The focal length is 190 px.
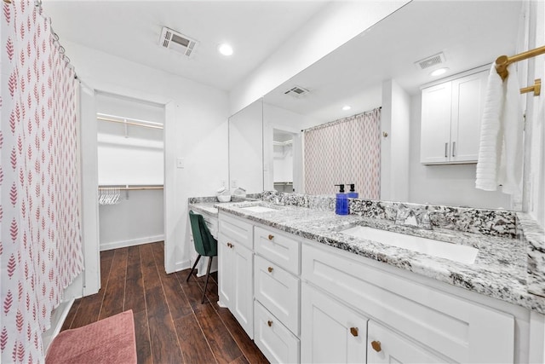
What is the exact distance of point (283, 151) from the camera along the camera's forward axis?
2041 mm

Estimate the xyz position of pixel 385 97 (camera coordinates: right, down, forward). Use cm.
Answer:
(68, -51, 118)

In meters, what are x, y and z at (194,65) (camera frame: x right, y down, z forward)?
(-0.88, -1.31, 2.18)

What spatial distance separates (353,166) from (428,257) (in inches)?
34.6

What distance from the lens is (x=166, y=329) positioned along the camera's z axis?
1456mm

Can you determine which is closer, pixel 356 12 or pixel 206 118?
pixel 356 12

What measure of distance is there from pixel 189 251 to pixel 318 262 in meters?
2.14

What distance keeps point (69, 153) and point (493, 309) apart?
256 centimetres

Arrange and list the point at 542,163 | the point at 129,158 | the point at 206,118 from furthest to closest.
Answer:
the point at 129,158 > the point at 206,118 > the point at 542,163

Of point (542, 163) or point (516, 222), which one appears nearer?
point (542, 163)

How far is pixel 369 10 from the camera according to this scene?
46.5 inches

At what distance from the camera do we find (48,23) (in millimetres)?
1278

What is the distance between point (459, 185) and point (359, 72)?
898 millimetres

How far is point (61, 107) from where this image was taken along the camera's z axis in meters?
1.51

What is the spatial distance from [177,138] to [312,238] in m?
2.17

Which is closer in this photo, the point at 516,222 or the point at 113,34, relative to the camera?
the point at 516,222

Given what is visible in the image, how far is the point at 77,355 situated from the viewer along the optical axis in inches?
47.3

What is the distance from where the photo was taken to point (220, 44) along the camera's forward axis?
6.10 feet

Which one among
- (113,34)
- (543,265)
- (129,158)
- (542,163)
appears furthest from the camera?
(129,158)

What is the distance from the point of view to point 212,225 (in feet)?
6.54

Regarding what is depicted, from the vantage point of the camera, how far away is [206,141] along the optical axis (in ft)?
8.57

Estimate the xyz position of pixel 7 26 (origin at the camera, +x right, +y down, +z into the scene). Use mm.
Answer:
(-1003, -586, 735)

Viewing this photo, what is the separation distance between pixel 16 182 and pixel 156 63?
6.54 ft
